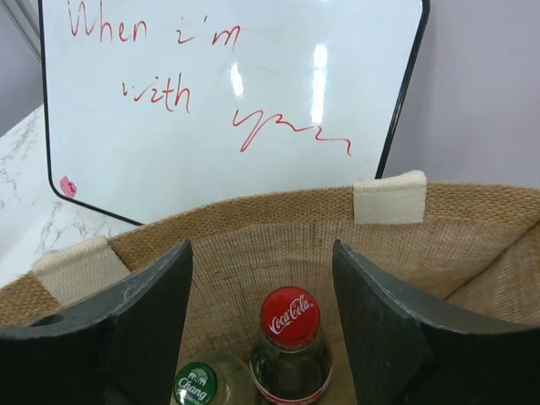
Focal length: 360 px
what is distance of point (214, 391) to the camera 20.7 centimetres.
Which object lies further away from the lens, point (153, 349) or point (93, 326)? Point (153, 349).
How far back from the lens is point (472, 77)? 32.2 centimetres.
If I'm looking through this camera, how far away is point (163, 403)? 10.6 centimetres.
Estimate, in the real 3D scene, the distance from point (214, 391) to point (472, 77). 33.1 centimetres.
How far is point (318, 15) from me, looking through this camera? 30.6 centimetres.
